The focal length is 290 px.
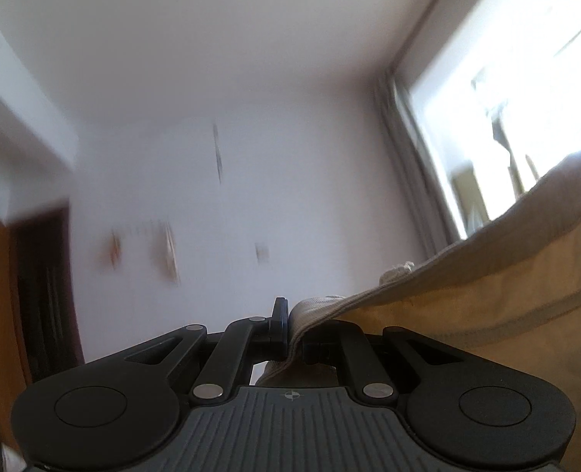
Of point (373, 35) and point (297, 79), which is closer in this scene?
point (373, 35)

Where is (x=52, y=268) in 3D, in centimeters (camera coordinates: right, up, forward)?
(-176.7, -22.5, 158.6)

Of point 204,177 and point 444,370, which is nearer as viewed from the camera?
point 444,370

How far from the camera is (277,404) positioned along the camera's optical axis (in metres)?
0.060

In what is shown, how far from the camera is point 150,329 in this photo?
1587 mm

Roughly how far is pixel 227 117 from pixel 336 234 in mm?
1177

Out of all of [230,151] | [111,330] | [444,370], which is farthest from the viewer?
[230,151]

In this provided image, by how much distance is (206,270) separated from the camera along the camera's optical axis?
1729mm

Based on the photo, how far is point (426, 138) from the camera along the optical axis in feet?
5.590

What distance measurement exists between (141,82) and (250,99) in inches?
34.15

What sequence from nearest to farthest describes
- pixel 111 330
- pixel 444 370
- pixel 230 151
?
1. pixel 444 370
2. pixel 111 330
3. pixel 230 151

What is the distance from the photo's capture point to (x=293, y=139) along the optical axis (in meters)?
2.017

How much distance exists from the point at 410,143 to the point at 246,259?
1353 mm

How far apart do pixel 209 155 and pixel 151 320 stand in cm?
117.2

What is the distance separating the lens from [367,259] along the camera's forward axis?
188.8cm

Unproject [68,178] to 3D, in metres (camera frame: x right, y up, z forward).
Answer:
(-1.740, 0.460, 1.741)

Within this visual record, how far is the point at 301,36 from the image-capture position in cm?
169.1

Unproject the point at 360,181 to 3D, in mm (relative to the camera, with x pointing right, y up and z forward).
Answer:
(499, 394, 2003)

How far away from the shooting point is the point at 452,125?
77.09 inches

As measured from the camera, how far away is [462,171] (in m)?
1.831

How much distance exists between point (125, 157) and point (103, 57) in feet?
2.565

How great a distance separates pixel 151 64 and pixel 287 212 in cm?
144.8

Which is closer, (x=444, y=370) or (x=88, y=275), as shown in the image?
(x=444, y=370)
